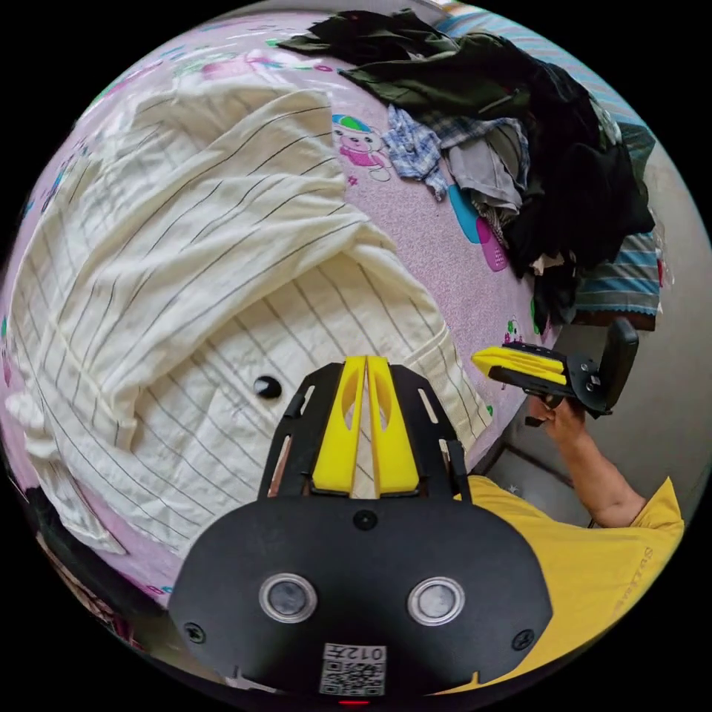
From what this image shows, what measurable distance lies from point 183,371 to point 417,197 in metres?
0.345

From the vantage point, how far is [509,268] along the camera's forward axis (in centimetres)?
37.3

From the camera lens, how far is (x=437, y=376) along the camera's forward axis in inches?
9.77

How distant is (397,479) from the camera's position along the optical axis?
62 millimetres

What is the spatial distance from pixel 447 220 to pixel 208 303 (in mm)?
336

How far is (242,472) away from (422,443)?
0.187m

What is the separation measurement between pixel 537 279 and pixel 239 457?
783 mm

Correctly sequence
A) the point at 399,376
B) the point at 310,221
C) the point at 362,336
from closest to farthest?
the point at 399,376 → the point at 310,221 → the point at 362,336

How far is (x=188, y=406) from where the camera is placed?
0.477 feet

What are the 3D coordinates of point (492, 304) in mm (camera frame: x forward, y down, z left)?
(345, -110, -257)

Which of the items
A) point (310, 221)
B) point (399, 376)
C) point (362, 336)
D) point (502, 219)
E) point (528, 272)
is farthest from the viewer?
point (528, 272)

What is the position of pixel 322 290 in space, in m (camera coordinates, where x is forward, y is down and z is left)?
(0.183, -0.065, 0.034)

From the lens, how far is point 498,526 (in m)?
0.041

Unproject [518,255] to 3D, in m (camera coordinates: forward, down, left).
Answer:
(0.339, -0.231, -0.348)

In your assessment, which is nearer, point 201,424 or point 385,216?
point 201,424

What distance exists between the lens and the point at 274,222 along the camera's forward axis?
0.134 meters

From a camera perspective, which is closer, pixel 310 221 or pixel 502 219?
pixel 310 221

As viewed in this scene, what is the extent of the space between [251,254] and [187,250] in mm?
57

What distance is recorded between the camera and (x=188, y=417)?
146 mm

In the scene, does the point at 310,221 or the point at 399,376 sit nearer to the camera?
the point at 399,376

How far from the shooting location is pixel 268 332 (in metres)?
0.167

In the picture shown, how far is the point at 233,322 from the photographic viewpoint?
0.151 meters
